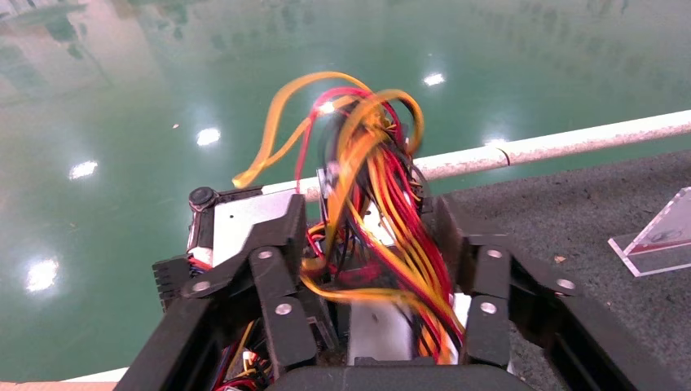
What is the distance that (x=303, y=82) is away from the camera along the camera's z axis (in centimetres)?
239.9

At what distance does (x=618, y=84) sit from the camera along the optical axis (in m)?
2.244

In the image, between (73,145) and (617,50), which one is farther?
(617,50)

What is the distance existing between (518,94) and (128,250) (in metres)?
2.304

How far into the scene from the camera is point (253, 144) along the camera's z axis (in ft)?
6.540

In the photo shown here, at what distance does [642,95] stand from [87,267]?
3082 millimetres

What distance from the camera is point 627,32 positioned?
2.760 metres

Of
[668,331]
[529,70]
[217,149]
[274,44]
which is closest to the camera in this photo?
[668,331]

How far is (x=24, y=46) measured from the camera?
3236mm

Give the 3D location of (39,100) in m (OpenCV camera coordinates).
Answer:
(-2.215, -0.710, 2.524)

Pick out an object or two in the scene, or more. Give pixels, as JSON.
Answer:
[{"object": "power supply", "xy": [382, 331]}, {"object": "clear stand", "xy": [660, 237]}, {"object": "wires", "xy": [382, 188]}]

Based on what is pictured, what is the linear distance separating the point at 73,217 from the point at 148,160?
0.458 meters

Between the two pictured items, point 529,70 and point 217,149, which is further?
point 529,70

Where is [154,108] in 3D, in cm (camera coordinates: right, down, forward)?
(-128.8, -60.3, 234.4)

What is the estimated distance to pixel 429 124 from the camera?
2.038 m

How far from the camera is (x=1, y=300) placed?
1381 mm

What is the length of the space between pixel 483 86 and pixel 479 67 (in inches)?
11.03

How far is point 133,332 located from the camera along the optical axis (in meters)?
1.255
